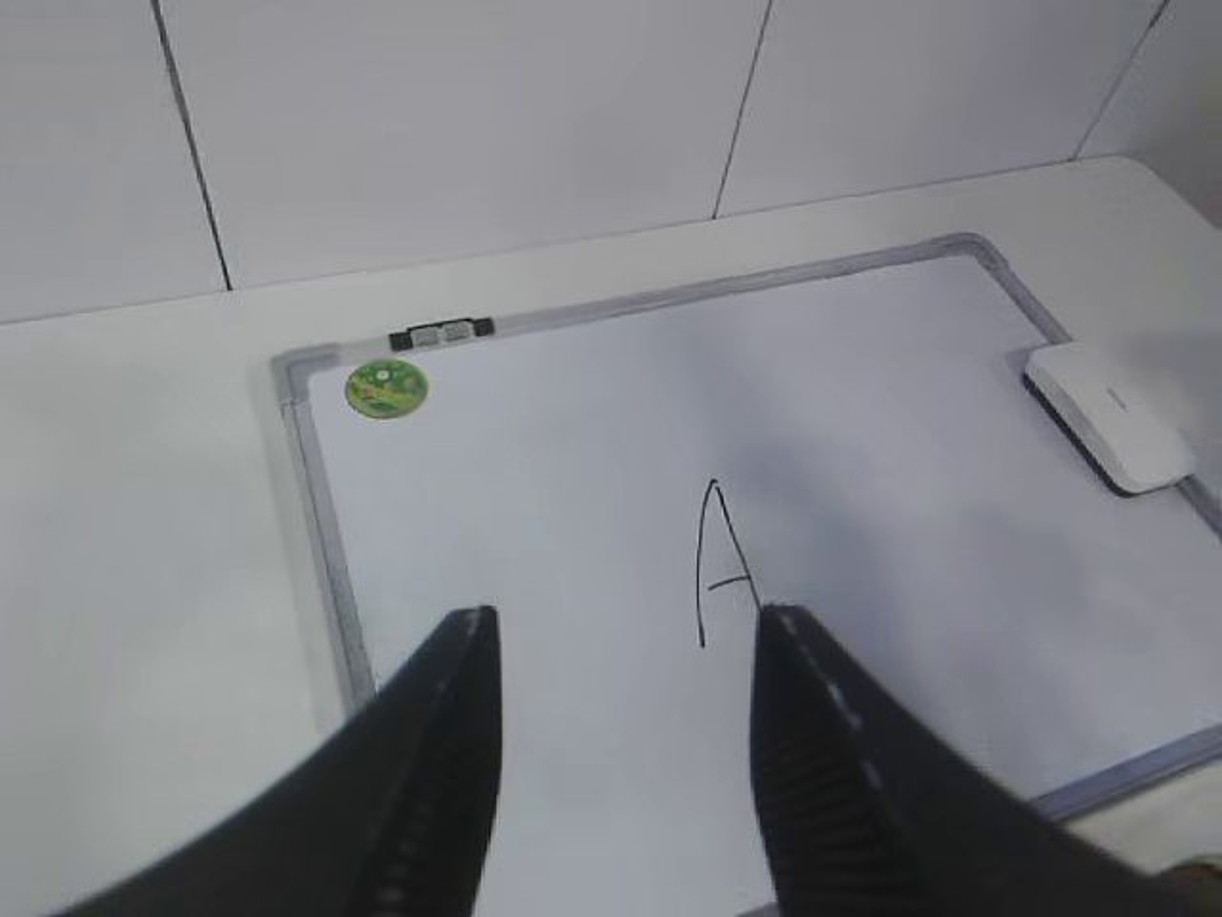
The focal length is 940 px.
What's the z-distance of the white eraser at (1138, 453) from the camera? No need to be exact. approx. 65 centimeters
